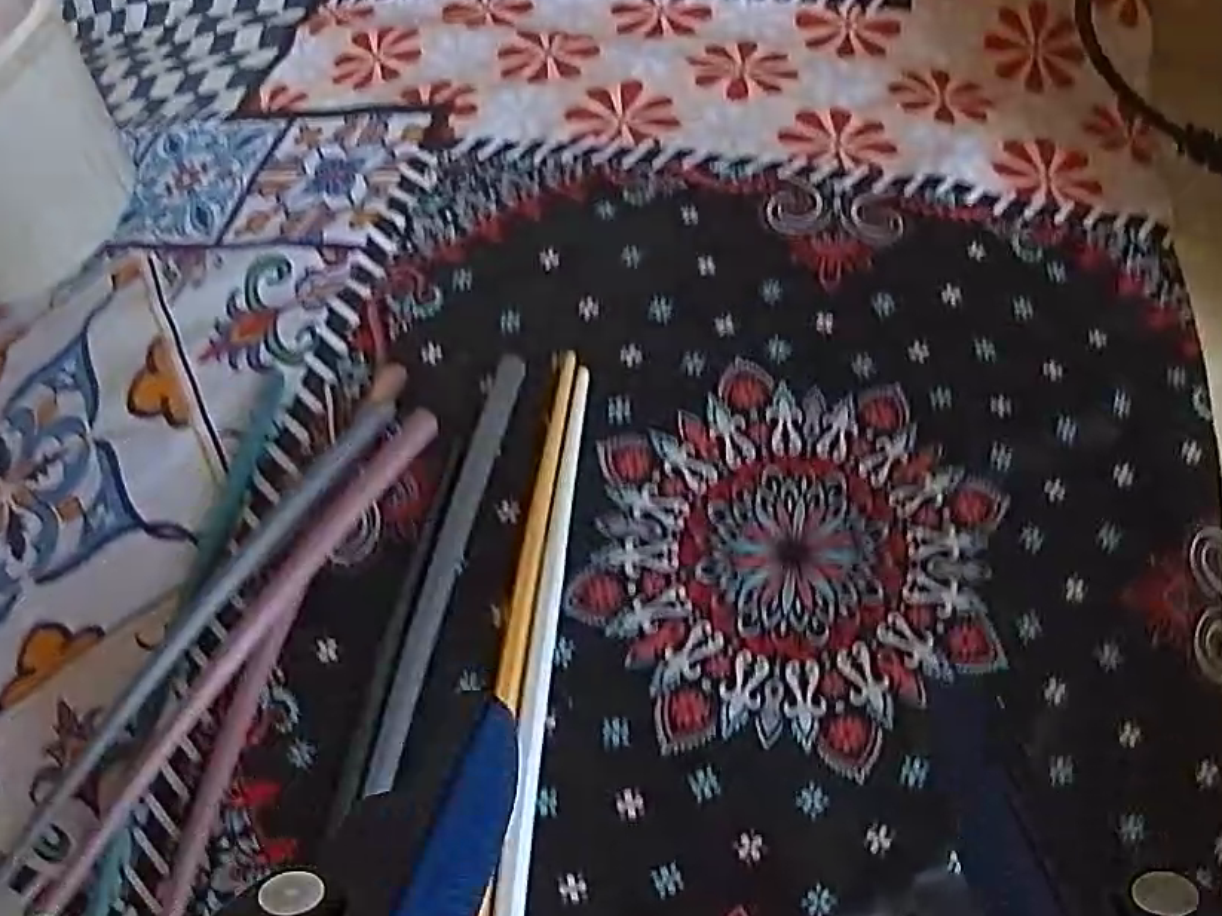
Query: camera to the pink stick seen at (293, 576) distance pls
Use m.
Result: From the lens, the pink stick seen at (293, 576) is about 0.209 meters away.
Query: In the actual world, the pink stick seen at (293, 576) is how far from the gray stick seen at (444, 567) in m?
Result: The segment joining the pink stick seen at (293, 576) and the gray stick seen at (444, 567) has a length of 0.040 meters.
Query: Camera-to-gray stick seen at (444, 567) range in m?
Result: Measured from the camera, the gray stick seen at (444, 567) is 0.213 meters away.
